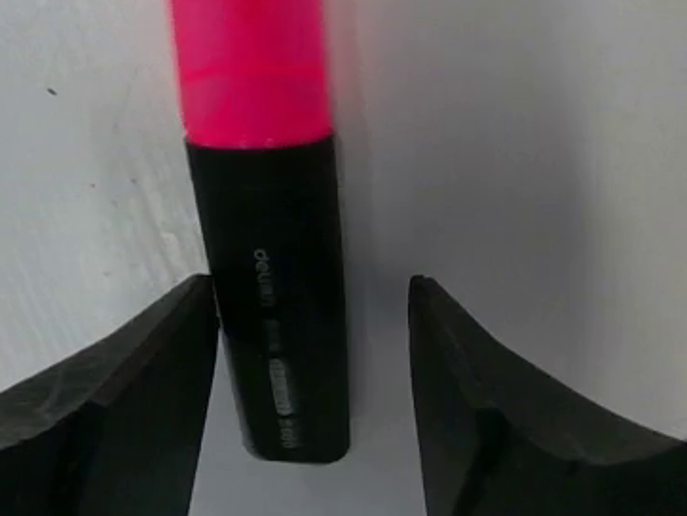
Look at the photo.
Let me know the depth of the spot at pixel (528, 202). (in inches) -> 5.7 inches
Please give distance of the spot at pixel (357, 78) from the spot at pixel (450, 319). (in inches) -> 1.9 inches
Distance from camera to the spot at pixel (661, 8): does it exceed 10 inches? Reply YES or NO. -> NO
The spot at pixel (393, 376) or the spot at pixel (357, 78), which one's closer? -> The spot at pixel (357, 78)
